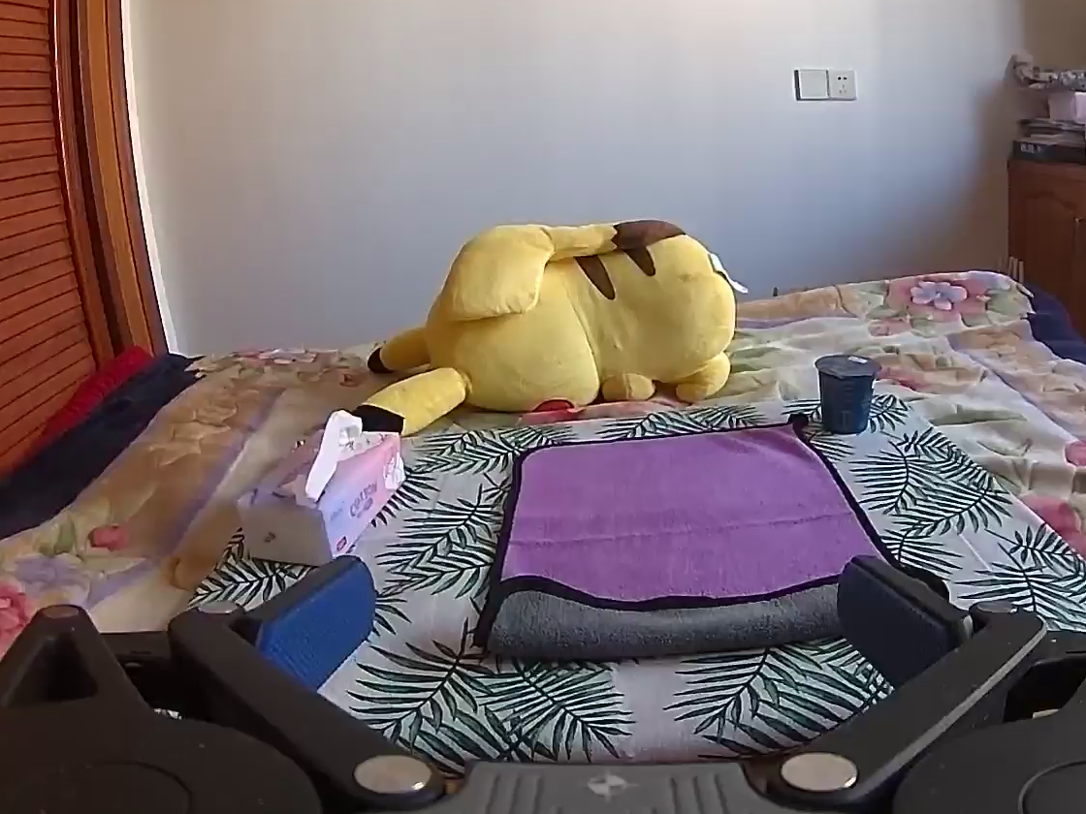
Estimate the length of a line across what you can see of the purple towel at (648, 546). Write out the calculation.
Physical span ≈ 28.3 cm
Edge pixels: (496, 560), (866, 527)
Span in the image = √((866 - 496)² + (560 - 527)²) = 371 px
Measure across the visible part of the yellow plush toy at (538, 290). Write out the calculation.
Physical span ≈ 21.7 cm
Edge pixels: (531, 224), (551, 401)
Span in the image = √((551 - 531)² + (401 - 224)²) = 178 px
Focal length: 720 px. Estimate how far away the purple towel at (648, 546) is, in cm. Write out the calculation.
Depth = focal length × physical span / span in the image = 720 × 28.3 / 371 = 54.9 cm
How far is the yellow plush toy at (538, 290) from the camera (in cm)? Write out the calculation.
Depth = focal length × physical span / span in the image = 720 × 21.7 / 178 = 87.8 cm
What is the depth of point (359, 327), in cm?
190.4
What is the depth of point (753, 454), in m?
0.664
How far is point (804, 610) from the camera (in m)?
0.425
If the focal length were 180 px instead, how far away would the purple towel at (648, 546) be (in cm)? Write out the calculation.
Depth = focal length × physical span / span in the image = 180 × 28.3 / 371 = 13.7 cm
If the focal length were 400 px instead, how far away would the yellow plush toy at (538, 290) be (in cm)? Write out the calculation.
Depth = focal length × physical span / span in the image = 400 × 21.7 / 178 = 48.8 cm
